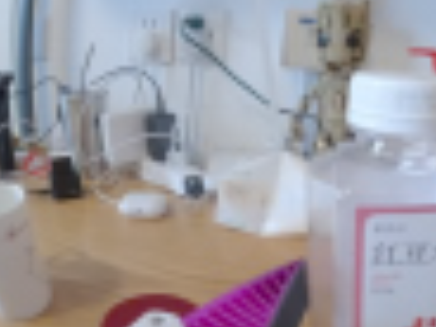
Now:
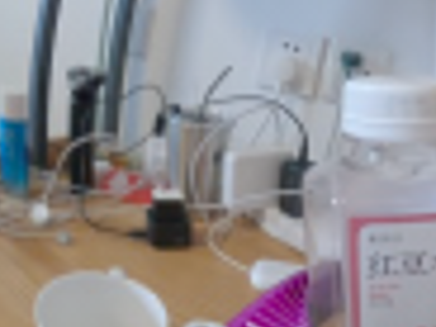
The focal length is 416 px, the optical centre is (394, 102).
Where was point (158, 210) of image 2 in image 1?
[55, 168]
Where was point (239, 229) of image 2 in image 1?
[124, 180]
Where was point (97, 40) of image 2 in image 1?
[7, 50]
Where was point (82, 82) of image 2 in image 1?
out of view
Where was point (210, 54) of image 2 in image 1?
[91, 43]
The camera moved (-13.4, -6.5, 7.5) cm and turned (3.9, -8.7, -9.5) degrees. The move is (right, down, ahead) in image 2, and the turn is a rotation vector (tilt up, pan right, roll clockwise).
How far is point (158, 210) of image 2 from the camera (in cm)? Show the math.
Same point in image 1: (55, 168)
Lens distortion: too large to triangulate
Depth: about 35.1 cm
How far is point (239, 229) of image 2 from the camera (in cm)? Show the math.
Same point in image 1: (124, 180)
Lens distortion: too large to triangulate
Depth: about 44.7 cm
